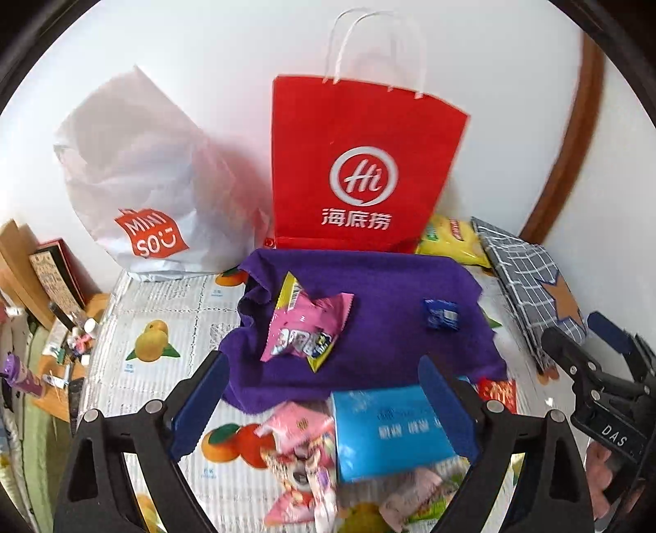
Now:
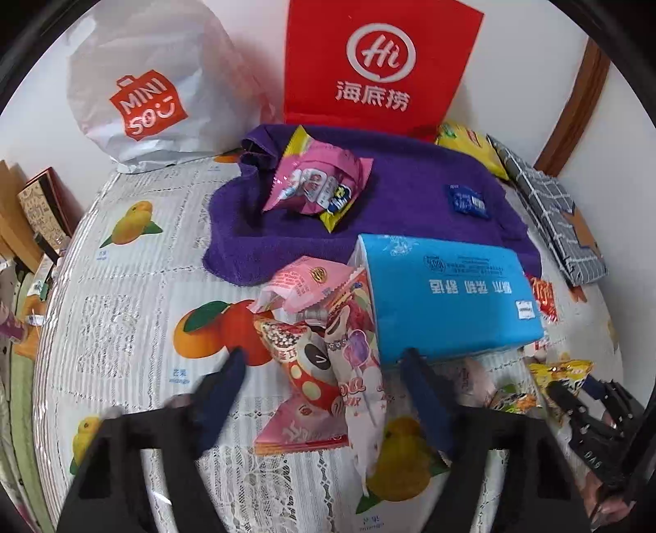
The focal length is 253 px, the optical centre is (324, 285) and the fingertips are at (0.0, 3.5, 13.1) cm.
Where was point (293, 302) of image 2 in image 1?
[285, 443]
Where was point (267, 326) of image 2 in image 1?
[269, 457]
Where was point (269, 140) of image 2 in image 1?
[263, 269]
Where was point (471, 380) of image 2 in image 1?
[416, 480]
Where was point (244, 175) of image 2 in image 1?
[244, 326]
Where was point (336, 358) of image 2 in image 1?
[311, 481]
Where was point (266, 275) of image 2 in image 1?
[266, 410]
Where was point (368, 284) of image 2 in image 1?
[334, 434]
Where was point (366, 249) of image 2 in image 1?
[335, 407]
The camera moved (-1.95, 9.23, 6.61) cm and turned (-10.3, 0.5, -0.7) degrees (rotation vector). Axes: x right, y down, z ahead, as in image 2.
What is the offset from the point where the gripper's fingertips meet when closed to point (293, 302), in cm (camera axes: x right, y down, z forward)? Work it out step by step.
In image 1: (285, 443)
Lens distortion: too large to triangulate
Depth ≈ 14.4 cm
Right of the camera = (x - centre x) * depth / focal length = (293 - 324) * 14.4 / 253 = -1.8 cm
Down from the camera = (y - centre y) * depth / focal length = (302 - 285) * 14.4 / 253 = 1.0 cm
From the fingertips = (right, down, depth) - fingertips = (-1.8, 1.0, 14.4) - (0.0, 3.5, 13.1) = (-1.8, -2.5, 1.3) cm
Would the fingertips close on that exact spot? no
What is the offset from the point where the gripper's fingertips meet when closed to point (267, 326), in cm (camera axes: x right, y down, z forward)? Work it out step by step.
In image 1: (269, 457)
Lens distortion: too large to triangulate
Depth ≈ 13.7 cm
Right of the camera = (x - centre x) * depth / focal length = (267 - 324) * 13.7 / 253 = -3.1 cm
Down from the camera = (y - centre y) * depth / focal length = (326 - 285) * 13.7 / 253 = 2.2 cm
From the fingertips = (right, down, depth) - fingertips = (-3.1, 2.2, 13.7) - (0.0, 3.5, 13.1) = (-3.1, -1.3, 0.6) cm
Would the fingertips close on that exact spot? maybe
